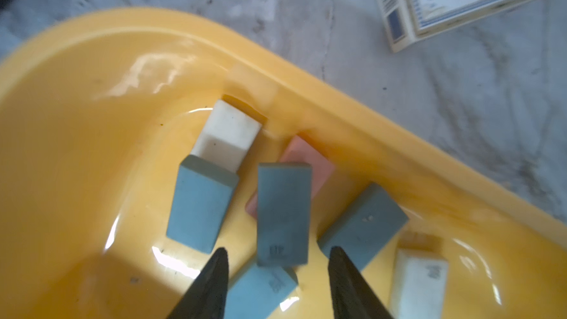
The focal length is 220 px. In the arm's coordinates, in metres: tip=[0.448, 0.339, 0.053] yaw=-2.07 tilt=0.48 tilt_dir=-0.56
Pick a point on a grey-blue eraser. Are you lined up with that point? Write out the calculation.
Grey-blue eraser: pixel (282, 215)
Going straight down, the gripper lands at: (281, 255)
Offset right in the picture ~ 0.001 m
Offset up in the picture ~ 0.017 m
Picture right, in the arm's axes = (cos(yaw), sin(yaw)) = (cos(-2.07), sin(-2.07)) = (-0.479, -0.878)
Picture up, in the arm's axes = (-sin(yaw), cos(yaw)) = (0.878, -0.479)
Move = offset right * picture right + offset up * picture up = 0.001 * (-0.479, -0.878) + 0.017 * (0.878, -0.479) = (0.014, -0.009) m
Goal = tip + move = (0.448, 0.339) + (0.014, -0.009) = (0.462, 0.330) m
Distance to move = sqrt(0.014**2 + (-0.009)**2) = 0.017 m
Lined up (within 0.02 m)? 0.017 < 0.02, so yes
